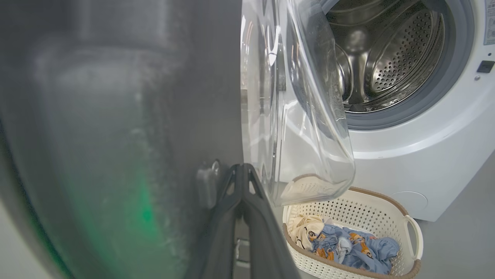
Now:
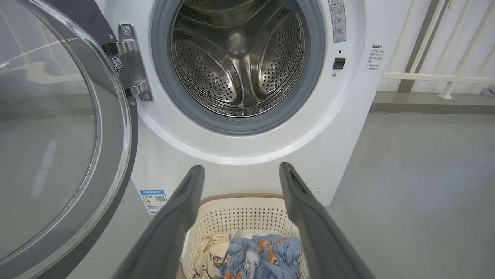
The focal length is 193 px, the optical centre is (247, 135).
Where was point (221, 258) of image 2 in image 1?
[315, 234]
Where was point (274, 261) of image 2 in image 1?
[368, 253]
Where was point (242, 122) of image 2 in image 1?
[356, 117]
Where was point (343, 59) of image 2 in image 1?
[492, 62]
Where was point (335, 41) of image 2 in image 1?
[485, 43]
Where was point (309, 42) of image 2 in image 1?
[453, 42]
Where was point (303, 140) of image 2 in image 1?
[423, 144]
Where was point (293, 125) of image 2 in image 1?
[415, 126]
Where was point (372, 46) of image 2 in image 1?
out of view
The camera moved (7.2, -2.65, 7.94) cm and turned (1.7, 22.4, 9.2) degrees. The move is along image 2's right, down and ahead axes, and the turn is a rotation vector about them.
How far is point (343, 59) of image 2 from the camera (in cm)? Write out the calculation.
Same point in image 1: (492, 62)
Lens distortion: too large to triangulate
Estimated depth ≈ 37.0 cm
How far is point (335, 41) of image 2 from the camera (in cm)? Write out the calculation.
Same point in image 1: (485, 43)
Lens distortion: too large to triangulate
Estimated depth ≈ 35.2 cm
